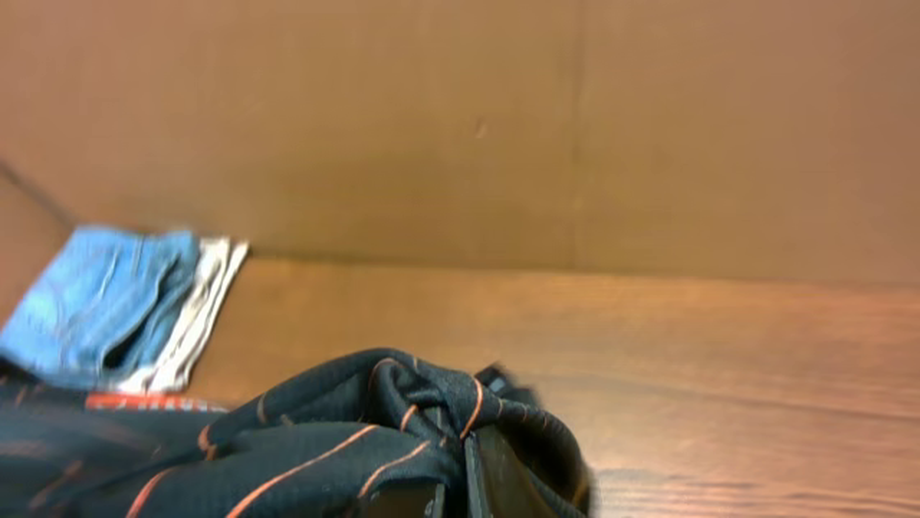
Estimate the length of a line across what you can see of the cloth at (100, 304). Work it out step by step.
Physical span ≈ 21.8 cm
Edges: (57, 384), (139, 235)
Span in pixels = √((139 - 57)² + (384 - 235)²) = 170 px
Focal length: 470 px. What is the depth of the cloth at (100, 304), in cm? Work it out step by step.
Depth = focal length · physical span / span in pixels = 470 · 21.8 / 170 = 60.3 cm
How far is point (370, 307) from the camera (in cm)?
65.8
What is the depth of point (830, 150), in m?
0.437
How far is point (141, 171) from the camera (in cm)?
65.5
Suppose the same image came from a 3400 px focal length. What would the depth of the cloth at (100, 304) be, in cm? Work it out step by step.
Depth = focal length · physical span / span in pixels = 3400 · 21.8 / 170 = 436.0 cm
